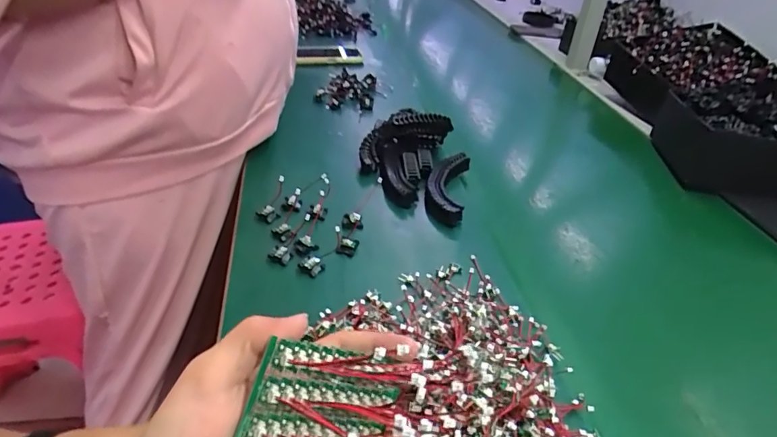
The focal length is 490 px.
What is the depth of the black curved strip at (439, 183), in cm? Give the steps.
Edges: (460, 152), (450, 227)
Actual size ~ 10.0 cm
Size in pixels = sqrt((460 - 450)**2 + (227 - 152)**2) = 76 px
Distance from the camera = focal length * actual size / size in pixels = 490 * 10.0 / 76 = 64.5 cm
